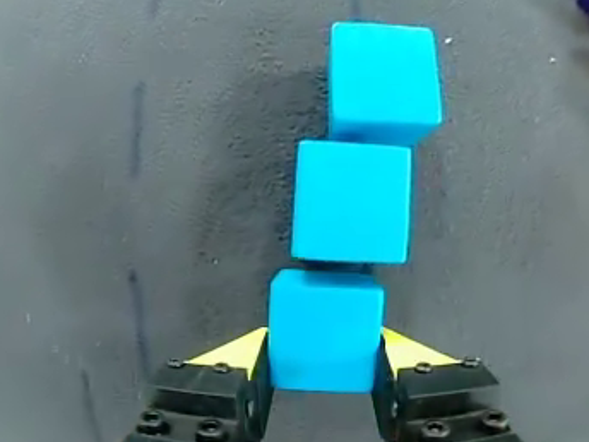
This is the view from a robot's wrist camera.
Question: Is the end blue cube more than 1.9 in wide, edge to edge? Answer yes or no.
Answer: No

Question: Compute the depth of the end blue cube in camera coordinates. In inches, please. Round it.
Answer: 4 in

